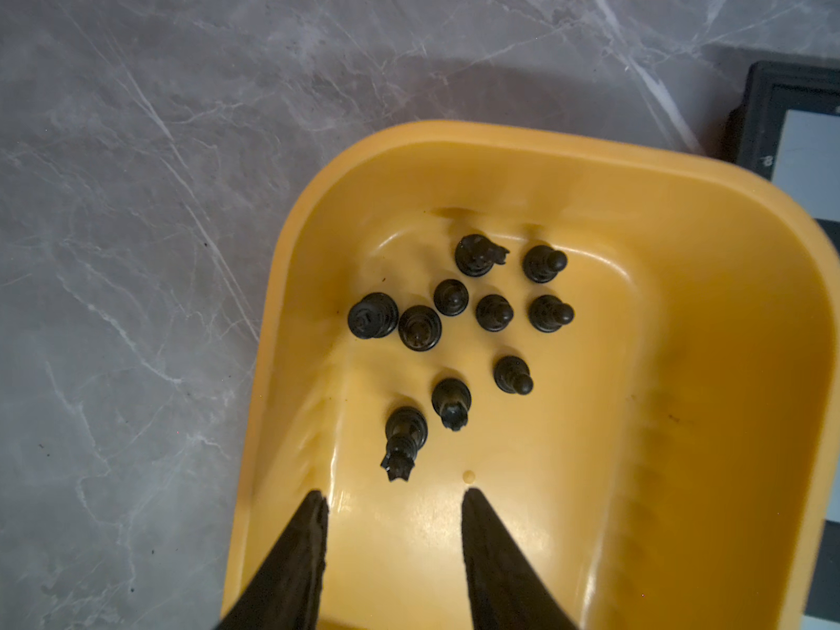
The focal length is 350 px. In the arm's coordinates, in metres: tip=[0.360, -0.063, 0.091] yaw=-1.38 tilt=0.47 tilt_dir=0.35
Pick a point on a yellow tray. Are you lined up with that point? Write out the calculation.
Yellow tray: at (653, 475)
Spot straight below the gripper: (400, 455)
Error right in the image: about 0.104 m
Error up in the image: about -0.014 m
Image right, in the arm's axes = (cos(yaw), sin(yaw)) = (cos(-1.38), sin(-1.38)) = (0.190, -0.982)
Image up, in the arm's axes = (-sin(yaw), cos(yaw)) = (0.982, 0.190)
Move = error right * image right + error up * image up = 0.104 * (0.190, -0.982) + (-0.014) * (0.982, 0.190) = (0.006, -0.105) m
Goal = tip + move = (0.360, -0.063) + (0.006, -0.105) = (0.366, -0.168) m
Distance to move = sqrt(0.006^2 + (-0.105)^2) = 0.105 m
Lined up (within 0.02 m)? 0.105 >= 0.02, so no
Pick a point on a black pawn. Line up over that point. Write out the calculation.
Black pawn: at (545, 261)
Spot straight below the gripper: (400, 455)
Error right in the image: about 0.058 m
Error up in the image: about 0.069 m
Image right, in the arm's axes = (cos(yaw), sin(yaw)) = (cos(-1.38), sin(-1.38)) = (0.190, -0.982)
Image up, in the arm's axes = (-sin(yaw), cos(yaw)) = (0.982, 0.190)
Move = error right * image right + error up * image up = 0.058 * (0.190, -0.982) + 0.069 * (0.982, 0.190) = (0.079, -0.044) m
Goal = tip + move = (0.360, -0.063) + (0.079, -0.044) = (0.439, -0.107) m
Distance to move = sqrt(0.079^2 + (-0.044)^2) = 0.090 m
Lined up before the move (within 0.02 m)? 0.090 >= 0.02, so no
